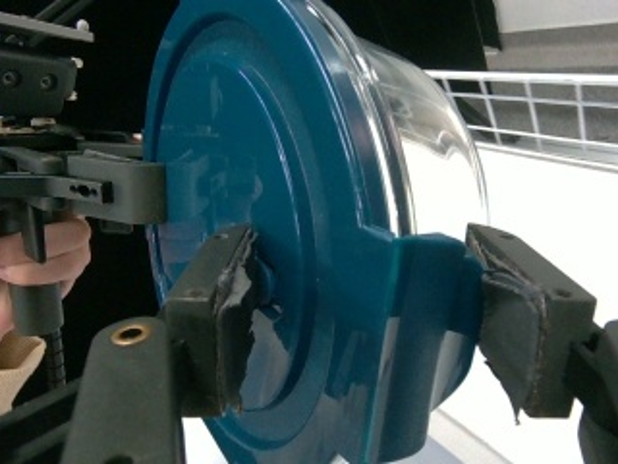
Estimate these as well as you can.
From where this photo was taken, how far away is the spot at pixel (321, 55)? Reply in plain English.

Measured from the camera, the spot at pixel (321, 55) is 82 mm away.

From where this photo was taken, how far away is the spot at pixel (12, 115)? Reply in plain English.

Measured from the camera, the spot at pixel (12, 115) is 211 mm away.

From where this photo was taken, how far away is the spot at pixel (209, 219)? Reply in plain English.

Measured from the camera, the spot at pixel (209, 219) is 157 mm away.

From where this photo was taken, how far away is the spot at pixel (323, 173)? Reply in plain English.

Measured from the camera, the spot at pixel (323, 173) is 84 mm away.

